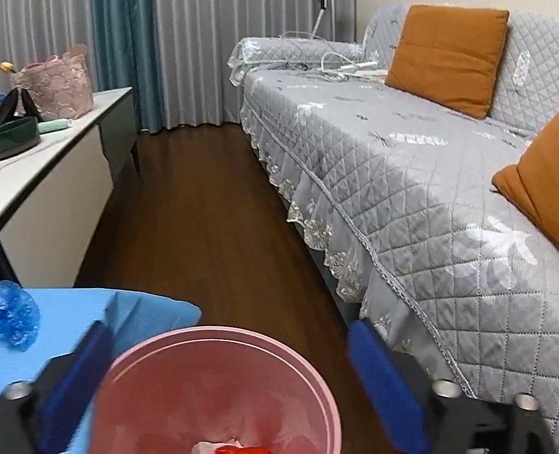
Input: I want to know how far pixel (232, 111) is from pixel (270, 370). I need it in cm.
Output: 200.6 cm
Input: Who is nearer to the camera, pixel (270, 370) or pixel (355, 209)?
Output: pixel (270, 370)
Input: Along the viewing direction, how far away is pixel (257, 213)? I need it in cm.
Output: 112.5 cm
Input: Can you measure pixel (355, 209) to pixel (454, 189)? I need it in cm.
Output: 19.4 cm
Input: Kindly provide the distance between pixel (460, 444) and pixel (391, 269). I need it in cm.
Output: 39.3 cm
Input: Pixel (391, 269) — depth? I need it in cm.
Output: 42.8 cm
